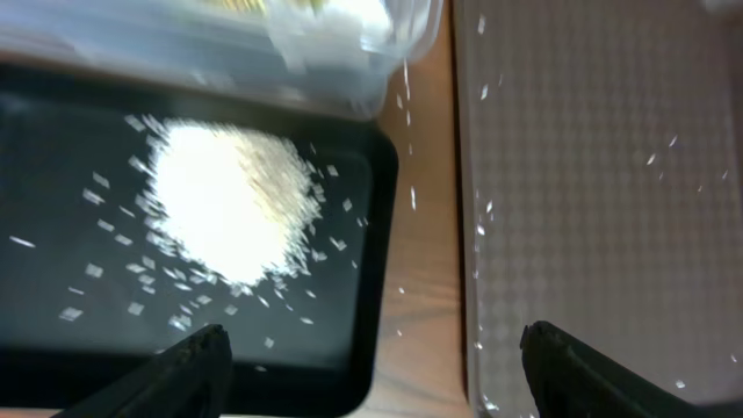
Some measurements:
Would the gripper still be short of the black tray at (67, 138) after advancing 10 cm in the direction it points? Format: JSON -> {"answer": true}
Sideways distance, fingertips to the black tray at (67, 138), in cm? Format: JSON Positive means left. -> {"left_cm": 20.3}
